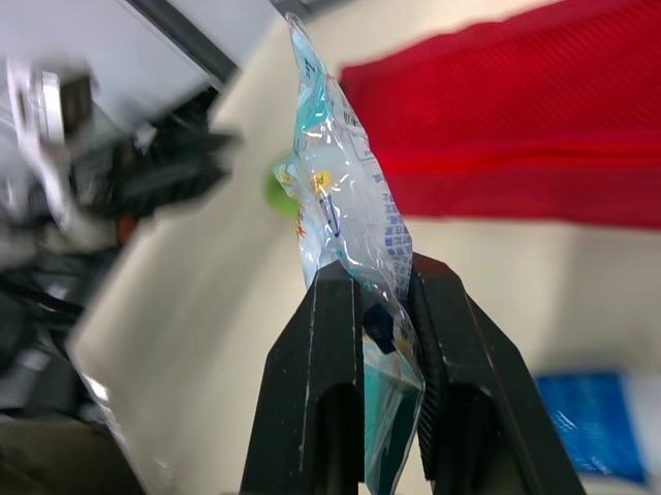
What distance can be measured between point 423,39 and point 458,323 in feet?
1.174

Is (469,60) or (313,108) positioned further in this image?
(469,60)

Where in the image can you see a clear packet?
(336,186)

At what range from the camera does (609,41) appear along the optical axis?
234mm

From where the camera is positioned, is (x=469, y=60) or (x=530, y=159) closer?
(x=530, y=159)

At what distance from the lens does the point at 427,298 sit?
0.233 feet

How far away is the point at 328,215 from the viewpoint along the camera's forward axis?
8.2cm

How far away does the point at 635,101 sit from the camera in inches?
8.06

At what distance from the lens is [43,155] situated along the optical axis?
0.254 meters

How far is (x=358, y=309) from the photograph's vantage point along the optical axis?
0.070 meters

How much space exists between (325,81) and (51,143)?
245mm

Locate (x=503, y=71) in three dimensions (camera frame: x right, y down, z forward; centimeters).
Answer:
(11.5, -11.9, 27.5)

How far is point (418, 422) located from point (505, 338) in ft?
0.069

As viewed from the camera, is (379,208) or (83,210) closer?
(379,208)

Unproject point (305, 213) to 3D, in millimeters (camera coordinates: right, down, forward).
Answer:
(-8, -9, 113)

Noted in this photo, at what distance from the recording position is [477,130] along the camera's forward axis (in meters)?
0.263

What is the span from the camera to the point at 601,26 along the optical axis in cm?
24.3

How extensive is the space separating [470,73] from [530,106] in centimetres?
6.8
